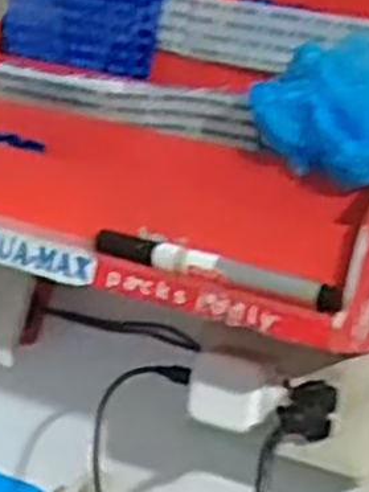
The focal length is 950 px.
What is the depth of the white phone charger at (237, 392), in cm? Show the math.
Edge pixels: (188, 392), (287, 392)
Actual size ≈ 5.9 cm
Size in pixels = 287 - 188 = 99 px
Distance = focal length × actual size / size in pixels = 950 × 5.9 / 99 = 56.6 cm
